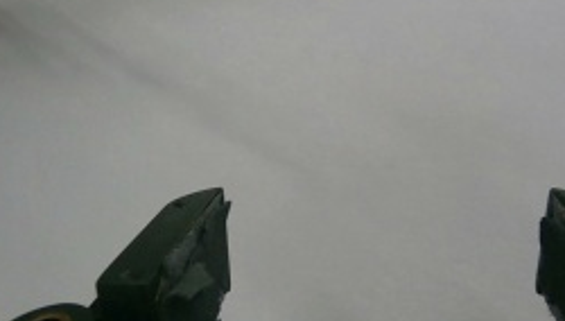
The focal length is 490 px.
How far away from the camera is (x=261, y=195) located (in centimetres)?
20.9

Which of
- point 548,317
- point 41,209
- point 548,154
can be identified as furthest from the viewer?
point 41,209

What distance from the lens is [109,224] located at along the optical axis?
21.4 centimetres

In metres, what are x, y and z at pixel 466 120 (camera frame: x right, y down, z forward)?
(0.082, -0.018, 0.214)

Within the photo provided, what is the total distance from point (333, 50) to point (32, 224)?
0.160m

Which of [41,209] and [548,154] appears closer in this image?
[548,154]

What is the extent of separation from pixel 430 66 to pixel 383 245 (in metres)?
0.099

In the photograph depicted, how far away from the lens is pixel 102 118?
0.829 ft

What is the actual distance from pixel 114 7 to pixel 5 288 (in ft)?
0.568

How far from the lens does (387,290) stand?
0.571ft

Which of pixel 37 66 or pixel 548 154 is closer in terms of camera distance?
pixel 548 154

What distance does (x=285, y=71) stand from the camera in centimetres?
25.1

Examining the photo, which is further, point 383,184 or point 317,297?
point 383,184

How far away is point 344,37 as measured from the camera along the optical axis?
259mm

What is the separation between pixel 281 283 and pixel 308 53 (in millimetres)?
125

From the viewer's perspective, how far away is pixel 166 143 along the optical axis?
0.776ft

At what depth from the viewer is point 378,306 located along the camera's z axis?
171 millimetres

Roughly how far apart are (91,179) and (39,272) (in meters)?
0.046

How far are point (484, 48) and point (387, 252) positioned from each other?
12.1cm

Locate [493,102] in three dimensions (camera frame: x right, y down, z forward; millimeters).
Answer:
(96, -26, 217)

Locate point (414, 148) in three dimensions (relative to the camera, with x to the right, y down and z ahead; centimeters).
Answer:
(5.8, -0.5, 21.0)

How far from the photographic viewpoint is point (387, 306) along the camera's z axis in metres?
0.171

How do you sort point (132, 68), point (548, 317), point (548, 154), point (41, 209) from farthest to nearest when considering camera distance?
point (132, 68), point (41, 209), point (548, 154), point (548, 317)
